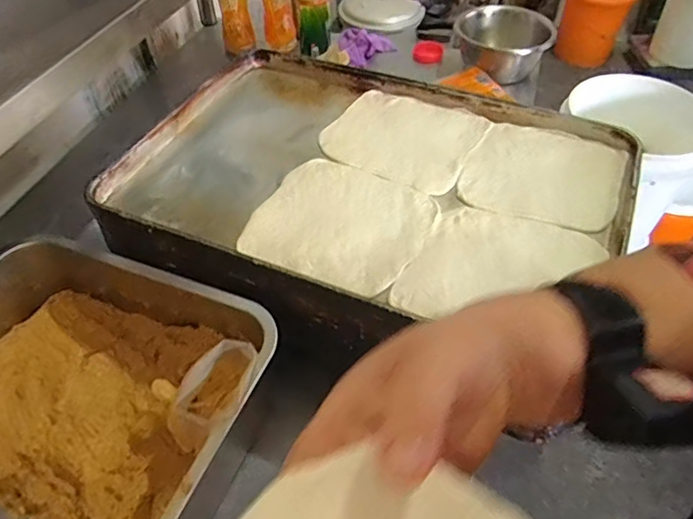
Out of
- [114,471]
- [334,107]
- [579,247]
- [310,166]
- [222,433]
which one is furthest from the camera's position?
[334,107]

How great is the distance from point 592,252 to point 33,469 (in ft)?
2.072

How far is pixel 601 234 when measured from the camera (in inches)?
23.90

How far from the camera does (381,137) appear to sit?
0.726m

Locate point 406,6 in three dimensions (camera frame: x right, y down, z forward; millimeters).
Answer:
(198, -838, 1770)

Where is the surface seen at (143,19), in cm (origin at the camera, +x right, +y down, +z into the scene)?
(-27.6, -32.7, 73.0)

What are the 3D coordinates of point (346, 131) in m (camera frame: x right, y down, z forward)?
(0.001, -0.176, 0.736)

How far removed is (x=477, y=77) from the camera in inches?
39.92

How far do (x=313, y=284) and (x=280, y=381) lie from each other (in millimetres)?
171

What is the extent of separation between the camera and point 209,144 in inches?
29.91

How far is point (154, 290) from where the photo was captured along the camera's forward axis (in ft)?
1.948

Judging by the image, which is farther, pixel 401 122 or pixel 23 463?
pixel 401 122

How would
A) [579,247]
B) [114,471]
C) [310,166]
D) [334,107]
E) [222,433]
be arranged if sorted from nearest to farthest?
1. [222,433]
2. [114,471]
3. [579,247]
4. [310,166]
5. [334,107]

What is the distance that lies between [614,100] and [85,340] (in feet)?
4.194

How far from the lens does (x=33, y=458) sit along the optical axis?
0.551 m

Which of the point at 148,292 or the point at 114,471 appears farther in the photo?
the point at 148,292

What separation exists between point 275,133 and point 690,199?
49.89 inches

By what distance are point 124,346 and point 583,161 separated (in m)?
0.618

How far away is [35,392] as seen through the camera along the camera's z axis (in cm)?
56.8

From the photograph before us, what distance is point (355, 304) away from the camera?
530mm

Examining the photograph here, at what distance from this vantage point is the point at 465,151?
70.2 centimetres

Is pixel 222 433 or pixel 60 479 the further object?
pixel 60 479

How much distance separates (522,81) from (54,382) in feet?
3.275
